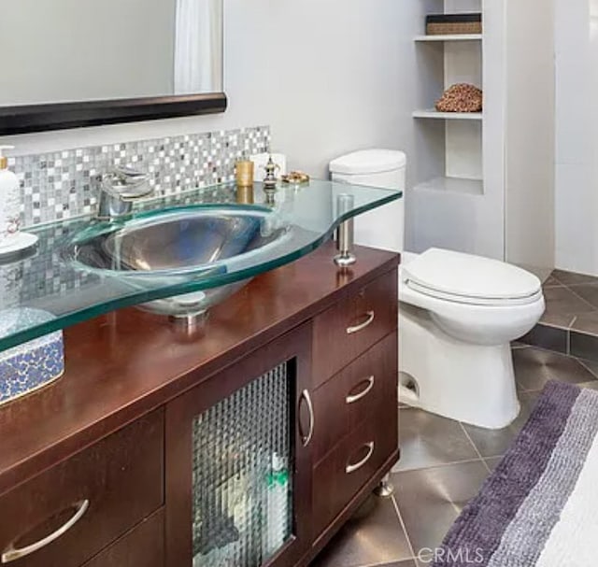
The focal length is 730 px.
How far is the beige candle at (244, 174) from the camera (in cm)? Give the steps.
Opposite edges: (244, 159), (244, 187)
Physical span ~ 7.7 cm
Span in the image = 187 - 159 = 28 px
Distance from the camera = focal length * physical span / span in the image = 730 * 7.7 / 28 = 200.8 cm
